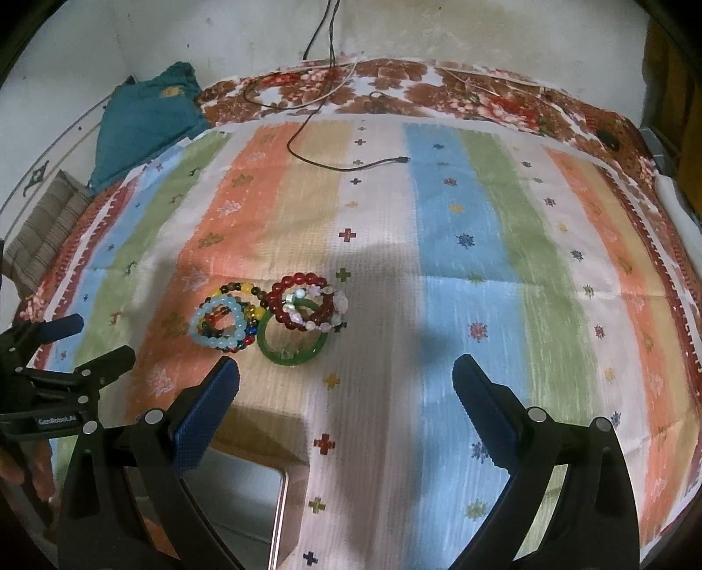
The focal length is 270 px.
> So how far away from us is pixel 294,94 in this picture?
57.8 centimetres
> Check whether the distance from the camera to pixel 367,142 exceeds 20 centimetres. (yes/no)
yes
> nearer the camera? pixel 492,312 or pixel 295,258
pixel 492,312
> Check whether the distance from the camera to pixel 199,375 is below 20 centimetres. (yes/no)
no
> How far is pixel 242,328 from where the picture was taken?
25.5 centimetres
